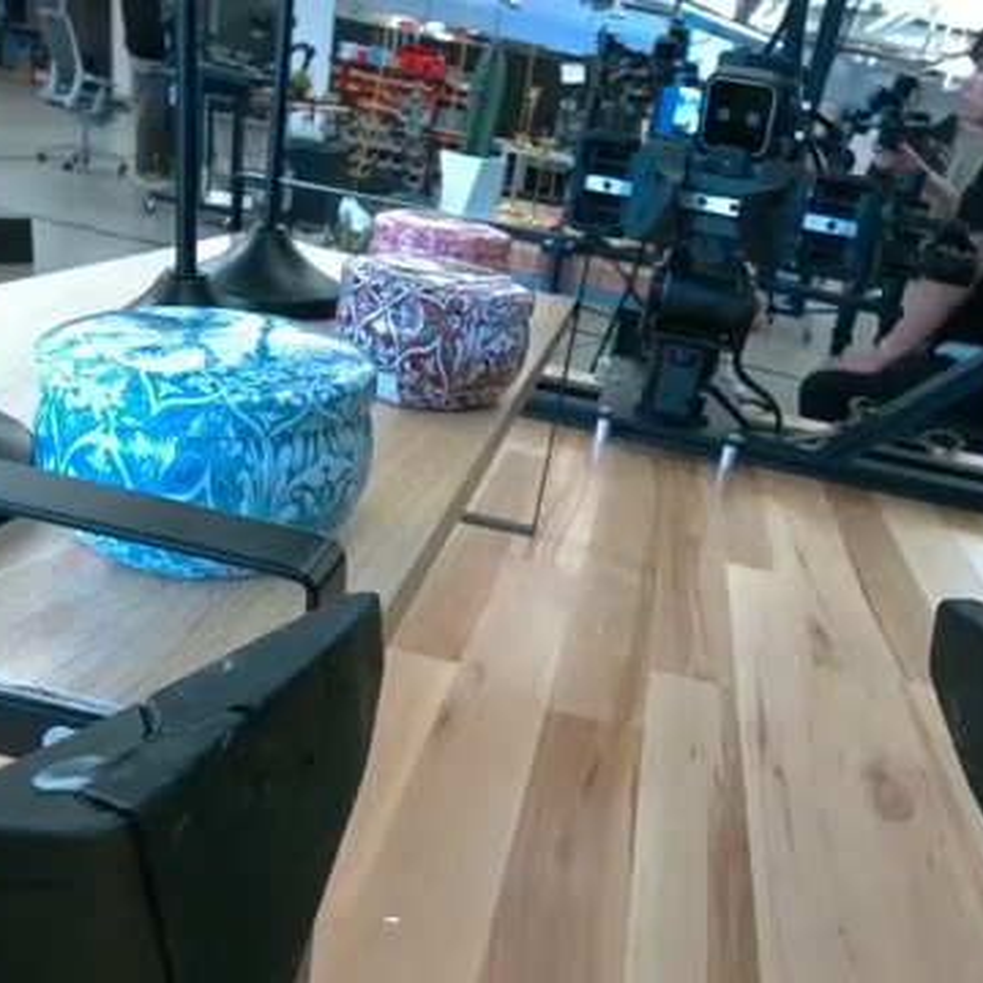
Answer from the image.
### How far is the blue patterned round tin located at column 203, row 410 displaced sideways from the gripper fingers?
a. left: 8.0 cm
b. right: 8.0 cm
a.

### In the wrist-mounted camera's frame, is an up or a down shift needed to point at the blue patterned round tin?
a. down
b. up
b.

### Identify whether the patterned dome-shaped holder located at column 432, row 312 is left or right of the gripper in the image.
a. right
b. left
b.

### Forward gap along the gripper's axis between gripper tips and the patterned dome-shaped holder located at column 432, row 312?
a. 4.0 cm
b. 8.3 cm
c. 1.9 cm
d. 17.3 cm
d.

### Determine if the end effector, advanced 10 cm along its pointing direction, would still be short of the blue patterned round tin.
a. No
b. Yes
a.

